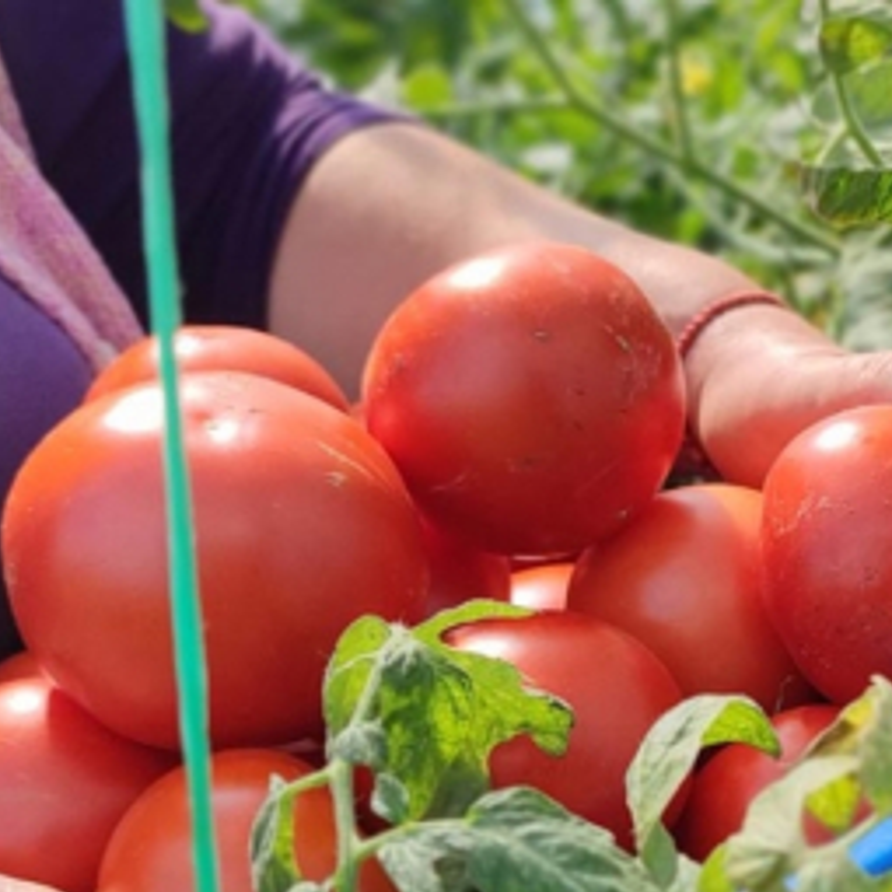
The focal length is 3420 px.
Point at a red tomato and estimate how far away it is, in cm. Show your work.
Location: (253, 554)
Edge pixels: (8, 582), (418, 526)
Span in the image = √((418 - 8)² + (582 - 526)²) = 414 px
True span ≈ 9.4 cm
Distance = focal length × true span / span in the image = 3420 × 9.4 / 414 = 77.7 cm
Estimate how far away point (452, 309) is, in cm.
82.8
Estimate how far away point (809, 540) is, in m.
0.804
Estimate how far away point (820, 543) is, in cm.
80.2
